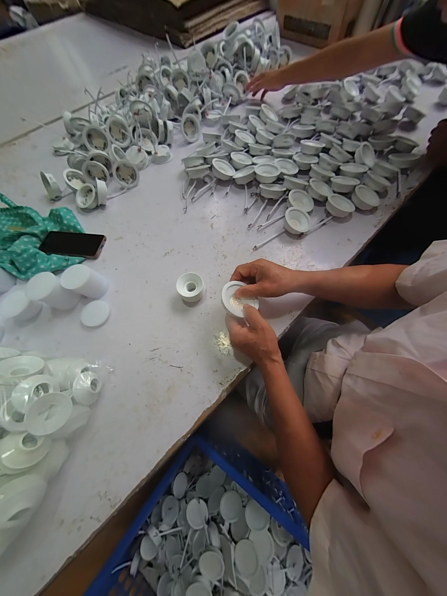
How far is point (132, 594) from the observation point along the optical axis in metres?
0.693

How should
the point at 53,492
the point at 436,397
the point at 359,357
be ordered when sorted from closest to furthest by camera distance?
the point at 436,397 < the point at 359,357 < the point at 53,492

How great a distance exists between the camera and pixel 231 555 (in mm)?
558

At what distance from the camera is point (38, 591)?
0.279 m

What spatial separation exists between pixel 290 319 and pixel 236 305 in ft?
0.439

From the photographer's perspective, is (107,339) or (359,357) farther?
(107,339)

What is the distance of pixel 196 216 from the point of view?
1.800 ft

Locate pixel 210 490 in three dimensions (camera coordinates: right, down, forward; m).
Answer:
(-0.050, 0.721, 0.730)

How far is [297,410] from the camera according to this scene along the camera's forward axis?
29.2 cm

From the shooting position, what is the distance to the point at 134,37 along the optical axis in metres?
1.218

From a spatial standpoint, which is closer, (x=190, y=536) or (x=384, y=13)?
(x=190, y=536)

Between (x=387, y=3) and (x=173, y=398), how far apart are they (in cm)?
158.3

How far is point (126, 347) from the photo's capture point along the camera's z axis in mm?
412

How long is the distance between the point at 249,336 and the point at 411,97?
1.052m

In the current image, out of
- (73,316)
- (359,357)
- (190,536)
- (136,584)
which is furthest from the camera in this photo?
(136,584)

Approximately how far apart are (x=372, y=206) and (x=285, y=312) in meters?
0.365

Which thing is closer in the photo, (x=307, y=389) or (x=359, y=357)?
(x=359, y=357)

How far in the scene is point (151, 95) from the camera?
663 millimetres

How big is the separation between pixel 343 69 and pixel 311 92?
0.155m

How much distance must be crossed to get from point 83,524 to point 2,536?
0.326ft

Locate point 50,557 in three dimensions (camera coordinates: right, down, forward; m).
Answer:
(-0.260, 0.390, 0.292)

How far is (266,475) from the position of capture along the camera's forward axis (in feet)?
2.768

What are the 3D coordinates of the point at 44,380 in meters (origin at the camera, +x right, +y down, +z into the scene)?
(-0.296, 0.136, 0.321)
